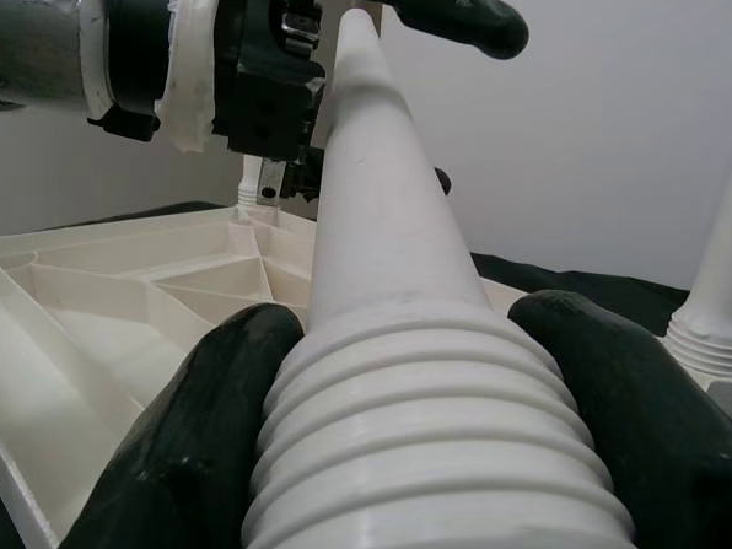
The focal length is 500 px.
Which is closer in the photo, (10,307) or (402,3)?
(402,3)

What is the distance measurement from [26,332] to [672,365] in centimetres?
37.6

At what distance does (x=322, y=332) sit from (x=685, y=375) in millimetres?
48

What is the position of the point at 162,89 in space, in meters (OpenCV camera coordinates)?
(-0.062, -0.057, 0.150)

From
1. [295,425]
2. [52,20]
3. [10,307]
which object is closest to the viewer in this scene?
[295,425]

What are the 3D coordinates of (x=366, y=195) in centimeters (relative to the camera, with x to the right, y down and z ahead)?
(0.0, -1.7, 10.8)

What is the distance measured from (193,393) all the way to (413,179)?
0.07 m

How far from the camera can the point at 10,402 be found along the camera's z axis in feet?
0.87

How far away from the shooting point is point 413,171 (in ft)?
0.40

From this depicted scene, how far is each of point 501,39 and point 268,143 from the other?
82 mm

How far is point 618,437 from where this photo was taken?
6.2cm

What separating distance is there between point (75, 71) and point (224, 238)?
1.224ft

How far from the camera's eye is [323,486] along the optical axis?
0.185 ft

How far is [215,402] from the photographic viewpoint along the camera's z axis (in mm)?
65

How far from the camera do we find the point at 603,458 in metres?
0.06

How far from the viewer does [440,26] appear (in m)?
0.16

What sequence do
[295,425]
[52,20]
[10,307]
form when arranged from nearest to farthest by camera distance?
[295,425], [52,20], [10,307]

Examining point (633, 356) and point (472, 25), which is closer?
point (633, 356)

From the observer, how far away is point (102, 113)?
0.510ft

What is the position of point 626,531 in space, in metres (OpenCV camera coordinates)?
(0.031, 0.031, 0.059)

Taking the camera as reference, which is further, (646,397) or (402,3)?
(402,3)

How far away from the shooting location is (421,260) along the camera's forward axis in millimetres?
86
